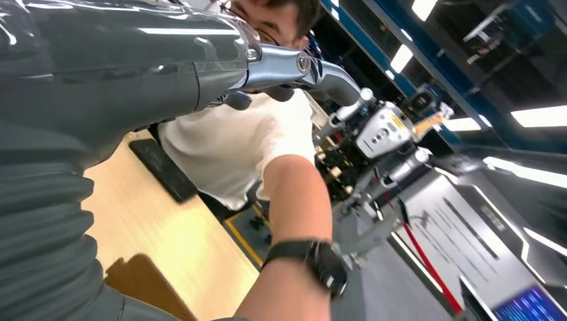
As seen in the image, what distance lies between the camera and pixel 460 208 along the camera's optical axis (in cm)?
572.8

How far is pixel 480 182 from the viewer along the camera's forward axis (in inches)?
223.56

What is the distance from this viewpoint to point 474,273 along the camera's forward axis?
559.9cm

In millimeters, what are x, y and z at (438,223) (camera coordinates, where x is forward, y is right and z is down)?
(5824, 3105, 1244)

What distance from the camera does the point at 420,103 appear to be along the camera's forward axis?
194.7 cm

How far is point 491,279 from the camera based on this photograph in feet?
18.073

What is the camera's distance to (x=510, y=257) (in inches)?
215.01

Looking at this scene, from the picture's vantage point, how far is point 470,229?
566.1cm

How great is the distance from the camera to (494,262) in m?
5.521

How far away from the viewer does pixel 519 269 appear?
17.751 ft
